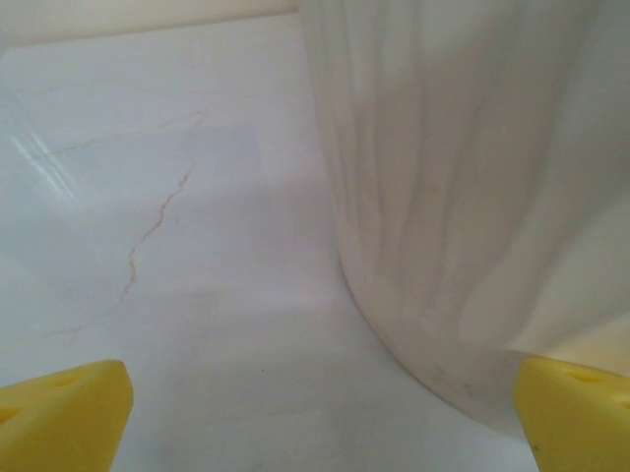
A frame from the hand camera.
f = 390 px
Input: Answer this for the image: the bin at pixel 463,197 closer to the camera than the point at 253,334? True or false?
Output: true
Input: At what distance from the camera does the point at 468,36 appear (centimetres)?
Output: 6.3 cm
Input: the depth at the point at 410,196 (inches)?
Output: 3.9 in
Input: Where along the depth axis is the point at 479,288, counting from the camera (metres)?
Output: 0.099 m
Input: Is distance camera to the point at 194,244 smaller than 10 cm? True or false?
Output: false
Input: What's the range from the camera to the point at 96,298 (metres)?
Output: 0.201 m
